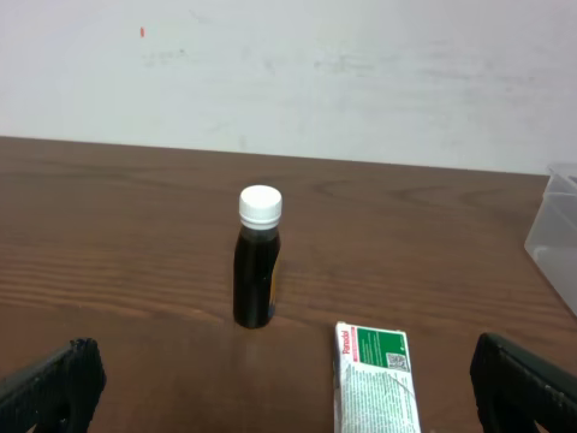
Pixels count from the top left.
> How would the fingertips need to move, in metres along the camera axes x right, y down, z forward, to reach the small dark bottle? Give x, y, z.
-0.014, -0.012, 0.185
